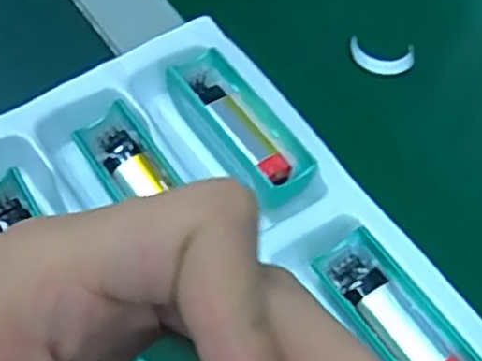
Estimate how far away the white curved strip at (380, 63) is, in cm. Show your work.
Edges: (349, 51), (415, 64)
Real size ≈ 3.5 cm
Apparent size = sqrt((415 - 349)^2 + (64 - 51)^2) = 67 px
Focal length ≈ 740 px
Depth = focal length * real size / apparent size = 740 * 3.5 / 67 = 38.7 cm
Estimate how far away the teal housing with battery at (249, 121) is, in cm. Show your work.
Edges: (180, 62), (298, 196)
Real size ≈ 8.1 cm
Apparent size = sqrt((298 - 180)^2 + (196 - 62)^2) = 179 px
Depth = focal length * real size / apparent size = 740 * 8.1 / 179 = 33.5 cm
